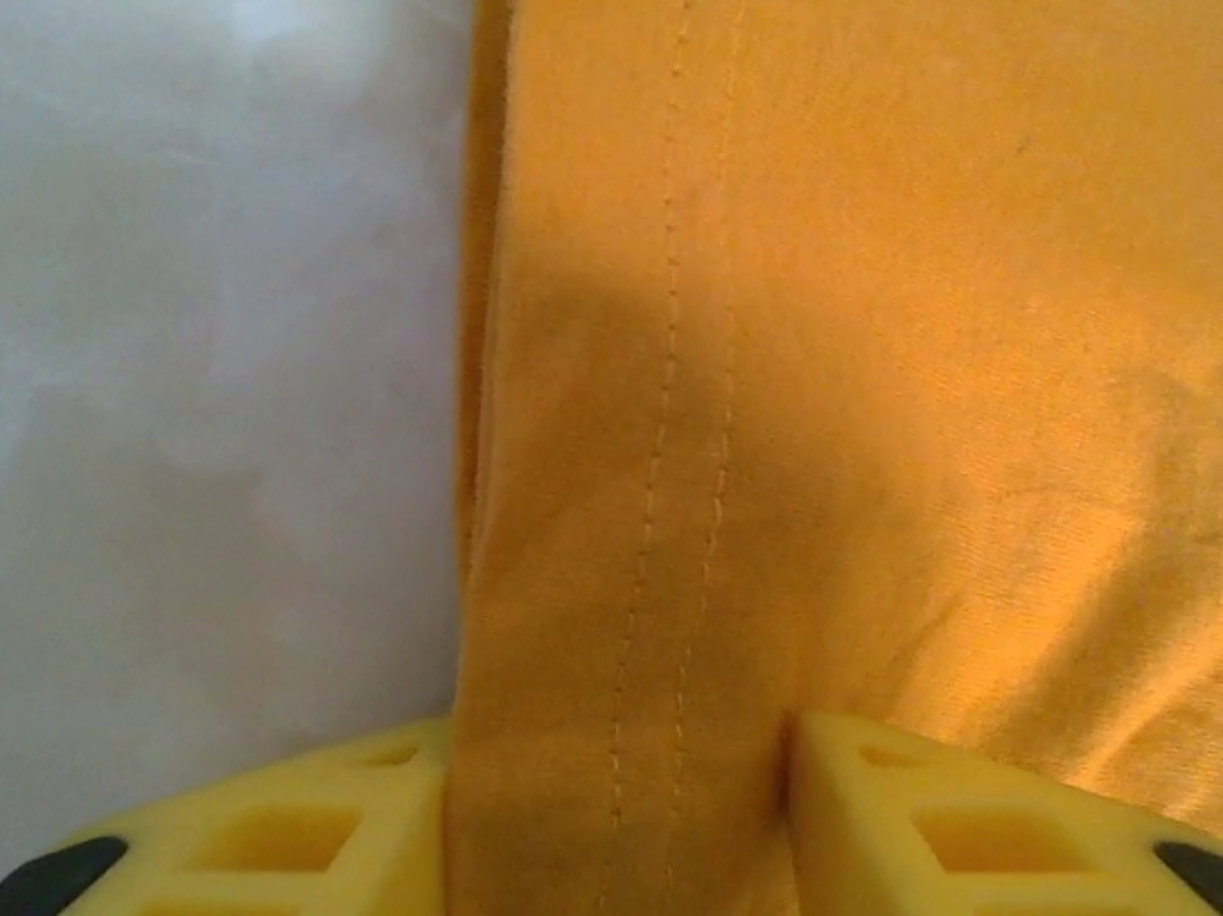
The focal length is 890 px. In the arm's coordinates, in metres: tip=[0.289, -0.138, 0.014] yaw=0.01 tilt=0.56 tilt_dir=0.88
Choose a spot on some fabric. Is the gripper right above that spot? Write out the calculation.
Fabric: at (914, 283)
Where the gripper would land: (640, 751)
Gap right in the image ≈ 0.027 m
Gap up in the image ≈ 0.050 m
Image right, in the arm's axes = (cos(yaw), sin(yaw)) = (cos(0.01), sin(0.01)) = (1.000, 0.010)
Image up, in the arm's axes = (-sin(yaw), cos(yaw)) = (-0.010, 1.000)
Move = gap right × image right + gap up × image up = 0.027 × (1.000, 0.010) + 0.050 × (-0.010, 1.000) = (0.026, 0.050) m
Target = tip + move = (0.289, -0.138) + (0.026, 0.050) = (0.315, -0.088) m
Length of the move = √(0.026² + 0.050²) = 0.056 m
Lined up (within 0.02 m)? 0.056 ≥ 0.02, so no
